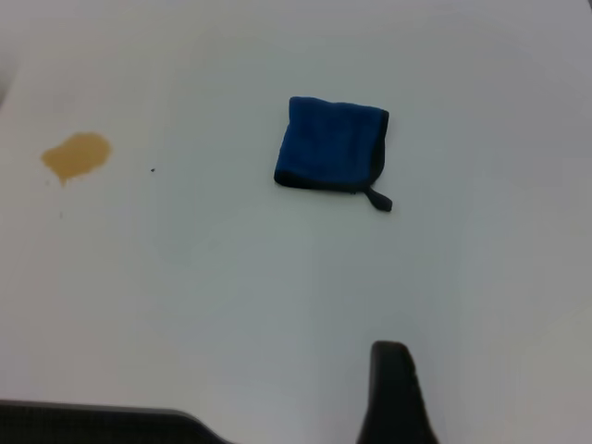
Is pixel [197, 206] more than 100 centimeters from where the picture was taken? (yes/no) no
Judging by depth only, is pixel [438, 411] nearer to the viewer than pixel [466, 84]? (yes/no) yes
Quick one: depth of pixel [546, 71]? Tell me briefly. Looks like 65.7 centimeters.
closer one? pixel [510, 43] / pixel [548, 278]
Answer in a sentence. Pixel [548, 278] sits closer.
